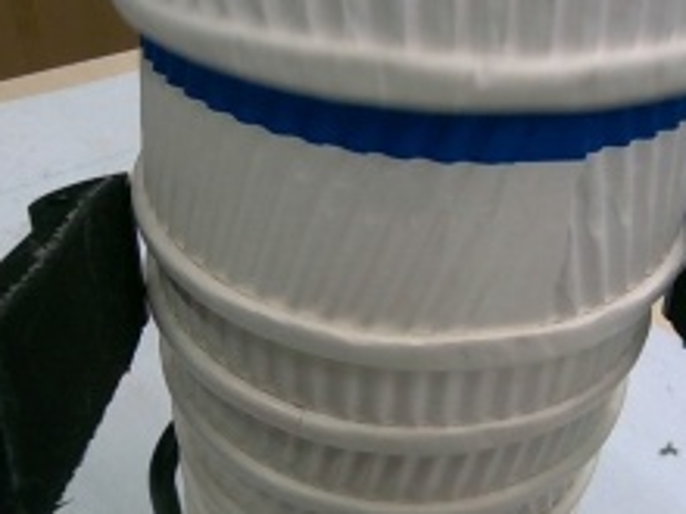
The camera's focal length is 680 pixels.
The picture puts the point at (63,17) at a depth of one hundred eighty-one centimetres.
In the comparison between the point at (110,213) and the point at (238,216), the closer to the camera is the point at (238,216).
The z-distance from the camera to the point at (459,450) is seven centimetres.
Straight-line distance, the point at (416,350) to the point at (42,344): four centimetres.
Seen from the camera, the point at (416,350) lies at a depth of six centimetres.
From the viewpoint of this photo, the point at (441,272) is six centimetres away.
